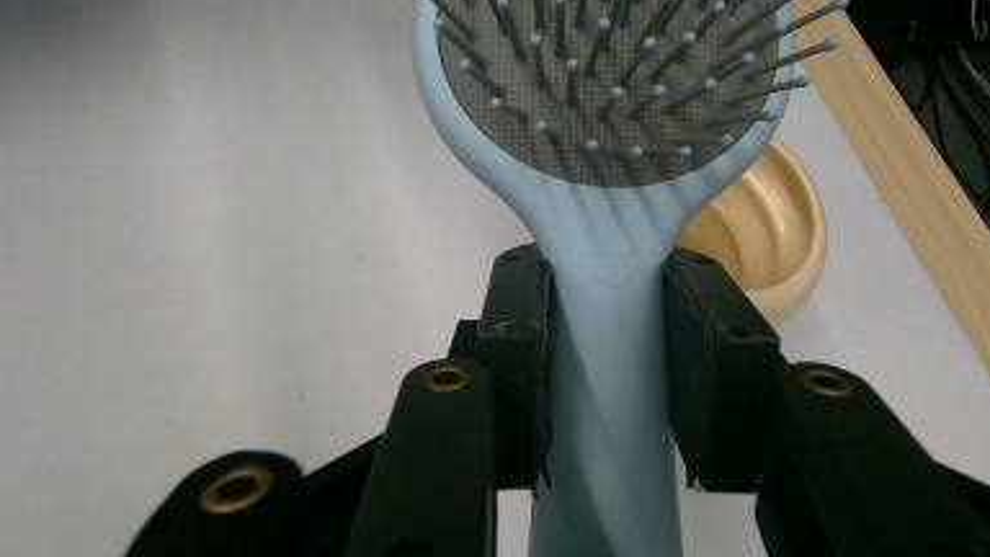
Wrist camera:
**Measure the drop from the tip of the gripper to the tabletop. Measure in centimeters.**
about 18.1 centimetres

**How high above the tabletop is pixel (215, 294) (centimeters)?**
about 0.0 centimetres

